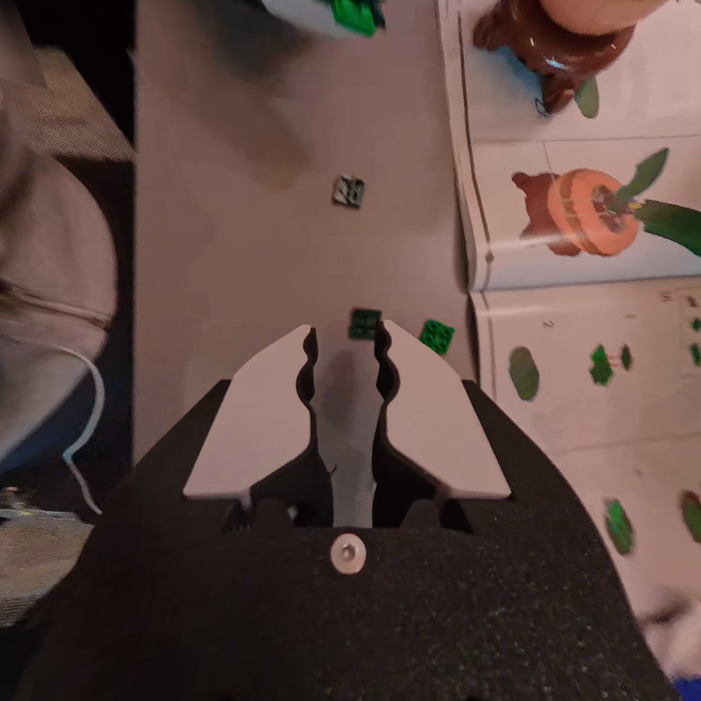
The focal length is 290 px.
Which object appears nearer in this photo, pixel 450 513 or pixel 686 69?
pixel 450 513

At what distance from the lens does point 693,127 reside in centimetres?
18.8

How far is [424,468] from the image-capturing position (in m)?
0.07

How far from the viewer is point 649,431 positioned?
0.575ft

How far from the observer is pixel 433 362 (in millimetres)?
101

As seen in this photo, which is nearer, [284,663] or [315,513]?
[284,663]

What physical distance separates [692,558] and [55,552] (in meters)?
1.22

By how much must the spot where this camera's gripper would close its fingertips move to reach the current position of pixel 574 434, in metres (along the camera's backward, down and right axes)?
(-0.029, 0.059, 0.133)

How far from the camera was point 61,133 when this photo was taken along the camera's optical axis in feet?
2.80

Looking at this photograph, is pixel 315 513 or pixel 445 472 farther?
pixel 315 513

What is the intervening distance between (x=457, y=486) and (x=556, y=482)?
2.2cm

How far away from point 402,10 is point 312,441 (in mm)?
259

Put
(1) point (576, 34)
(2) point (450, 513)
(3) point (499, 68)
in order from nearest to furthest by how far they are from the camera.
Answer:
1. (2) point (450, 513)
2. (1) point (576, 34)
3. (3) point (499, 68)

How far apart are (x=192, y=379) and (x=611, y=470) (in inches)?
9.63

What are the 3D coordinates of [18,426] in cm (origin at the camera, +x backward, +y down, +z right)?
(-19.7, 5.1, -22.2)

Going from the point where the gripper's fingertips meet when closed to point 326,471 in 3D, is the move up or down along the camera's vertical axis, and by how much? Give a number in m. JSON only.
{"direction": "down", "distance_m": 0.076}

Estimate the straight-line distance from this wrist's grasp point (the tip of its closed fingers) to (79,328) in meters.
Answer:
0.19

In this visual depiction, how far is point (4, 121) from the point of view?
0.15 metres

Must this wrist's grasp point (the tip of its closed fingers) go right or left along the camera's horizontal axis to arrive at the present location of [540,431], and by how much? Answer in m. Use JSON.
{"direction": "right", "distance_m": 0.112}

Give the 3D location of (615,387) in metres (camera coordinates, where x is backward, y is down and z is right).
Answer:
(-0.174, 0.022, 0.157)

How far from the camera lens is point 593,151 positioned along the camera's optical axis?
0.18 meters

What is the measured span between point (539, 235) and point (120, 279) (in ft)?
0.97

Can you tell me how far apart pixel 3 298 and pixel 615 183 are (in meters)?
0.36

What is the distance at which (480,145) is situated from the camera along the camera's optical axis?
0.18 m

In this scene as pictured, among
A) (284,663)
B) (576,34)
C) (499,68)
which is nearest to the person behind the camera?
(284,663)

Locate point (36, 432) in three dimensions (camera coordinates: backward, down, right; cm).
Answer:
(-21.2, 5.9, -22.6)

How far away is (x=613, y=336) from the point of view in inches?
6.84
